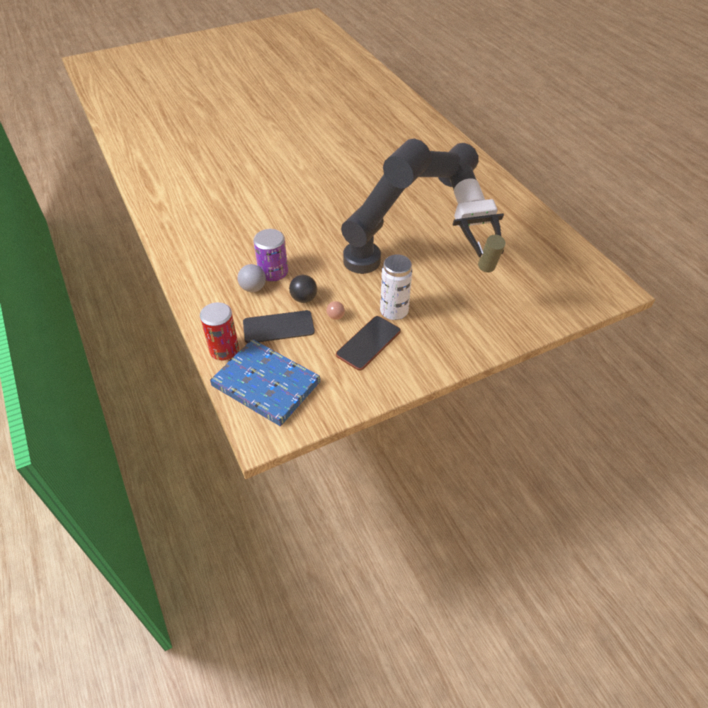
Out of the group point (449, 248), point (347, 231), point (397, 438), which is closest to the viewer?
point (347, 231)

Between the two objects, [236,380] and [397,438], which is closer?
[236,380]

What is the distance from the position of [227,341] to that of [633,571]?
1.29 meters

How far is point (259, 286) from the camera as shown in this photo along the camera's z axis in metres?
1.47

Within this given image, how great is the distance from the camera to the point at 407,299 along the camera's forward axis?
1398 mm

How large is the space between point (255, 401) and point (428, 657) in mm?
843

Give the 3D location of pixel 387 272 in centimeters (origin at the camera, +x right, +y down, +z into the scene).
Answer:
(7.3, -17.7, 133.7)

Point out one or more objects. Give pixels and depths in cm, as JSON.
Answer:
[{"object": "can", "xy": [271, 253], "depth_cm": 145.0}, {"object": "phone", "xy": [368, 343], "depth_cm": 138.3}]

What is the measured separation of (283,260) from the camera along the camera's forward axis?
1487mm

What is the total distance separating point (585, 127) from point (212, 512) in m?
2.72

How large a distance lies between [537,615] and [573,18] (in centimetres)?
397.3

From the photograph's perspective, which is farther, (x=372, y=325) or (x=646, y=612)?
(x=646, y=612)

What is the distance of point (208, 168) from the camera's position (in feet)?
6.03

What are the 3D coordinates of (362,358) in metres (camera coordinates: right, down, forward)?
(0.019, 0.010, 1.353)

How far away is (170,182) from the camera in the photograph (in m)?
1.79

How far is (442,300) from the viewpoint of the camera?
4.863 feet

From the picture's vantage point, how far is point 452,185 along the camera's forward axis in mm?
1424

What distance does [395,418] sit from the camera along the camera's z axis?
2.05m
